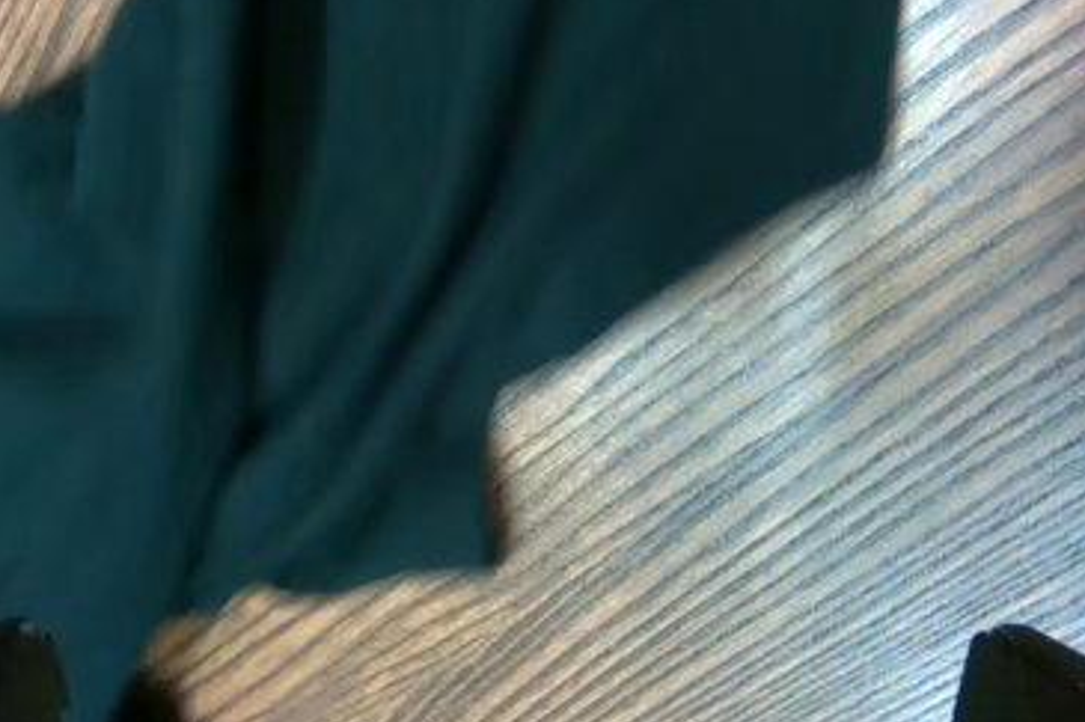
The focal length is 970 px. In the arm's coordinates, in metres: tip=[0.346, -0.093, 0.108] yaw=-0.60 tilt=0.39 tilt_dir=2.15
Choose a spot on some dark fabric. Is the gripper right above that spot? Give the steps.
Dark fabric: at (84, 387)
Where the gripper would land: (710, 341)
Gap right in the image ≈ -0.163 m
Gap up in the image ≈ -0.031 m
Image right, in the arm's axes = (cos(yaw), sin(yaw)) = (cos(-0.60), sin(-0.60)) = (0.825, -0.565)
Image up, in the arm's axes = (-sin(yaw), cos(yaw)) = (0.565, 0.825)
Move = gap right · image right + gap up · image up = -0.163 · (0.825, -0.565) + (-0.031) · (0.565, 0.825) = (-0.152, 0.067) m
Target = tip + move = (0.346, -0.093) + (-0.152, 0.067) = (0.194, -0.026) m
Distance to move = √((-0.152)² + 0.067²) = 0.166 m
Lined up (within 0.02 m)? 0.166 ≥ 0.02, so no
